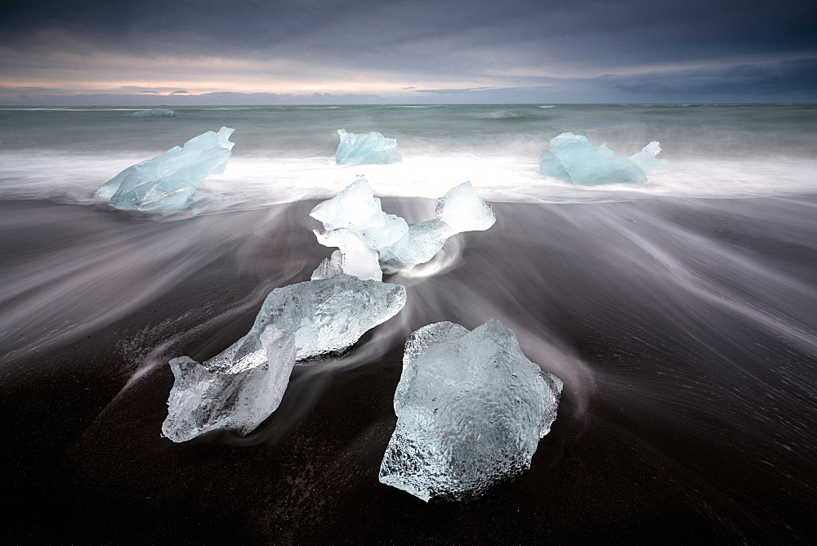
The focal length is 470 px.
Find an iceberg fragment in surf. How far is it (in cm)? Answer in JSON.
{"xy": [274, 352], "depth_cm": 148.2}
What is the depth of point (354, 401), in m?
1.546
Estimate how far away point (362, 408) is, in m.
1.523
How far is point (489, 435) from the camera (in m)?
1.224
